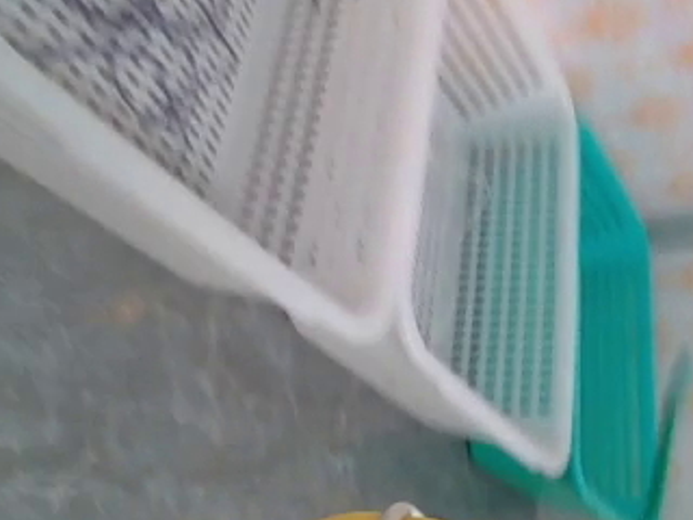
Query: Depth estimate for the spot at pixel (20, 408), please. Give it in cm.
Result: 35.7
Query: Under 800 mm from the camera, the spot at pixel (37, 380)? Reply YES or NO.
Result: YES
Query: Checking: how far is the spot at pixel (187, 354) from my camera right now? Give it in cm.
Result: 44.5
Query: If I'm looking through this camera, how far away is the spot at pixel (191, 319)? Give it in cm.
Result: 45.2
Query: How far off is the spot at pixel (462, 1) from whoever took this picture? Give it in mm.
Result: 654
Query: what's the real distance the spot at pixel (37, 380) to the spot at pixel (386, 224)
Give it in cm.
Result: 18.1
